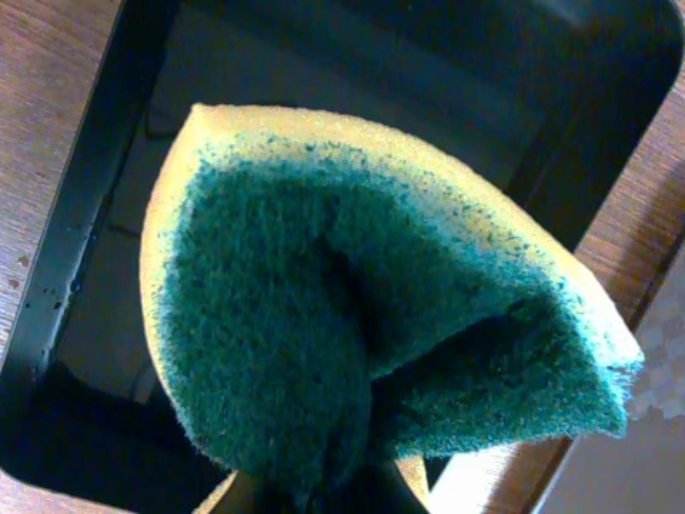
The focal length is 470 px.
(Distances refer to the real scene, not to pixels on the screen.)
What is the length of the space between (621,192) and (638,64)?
6.4 cm

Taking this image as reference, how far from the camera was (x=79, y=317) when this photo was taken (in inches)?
8.14

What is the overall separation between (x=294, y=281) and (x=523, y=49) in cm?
19.0

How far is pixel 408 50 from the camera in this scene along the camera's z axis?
0.651ft

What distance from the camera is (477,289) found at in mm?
67

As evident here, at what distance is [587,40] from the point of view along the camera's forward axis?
208 millimetres

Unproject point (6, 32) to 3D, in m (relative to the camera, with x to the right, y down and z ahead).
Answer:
(-0.132, -0.088, 0.175)

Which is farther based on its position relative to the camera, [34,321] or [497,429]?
[34,321]

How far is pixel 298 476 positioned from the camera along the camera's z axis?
0.063 m

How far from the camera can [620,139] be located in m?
0.189

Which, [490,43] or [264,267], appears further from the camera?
[490,43]

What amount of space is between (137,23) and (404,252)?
0.154m

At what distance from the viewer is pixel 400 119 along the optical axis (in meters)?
0.206

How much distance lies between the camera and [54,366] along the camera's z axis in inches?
8.24

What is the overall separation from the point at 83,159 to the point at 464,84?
159mm

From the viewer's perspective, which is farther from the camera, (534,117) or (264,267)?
(534,117)

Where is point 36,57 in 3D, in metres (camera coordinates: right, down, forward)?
(-0.123, -0.080, 0.179)
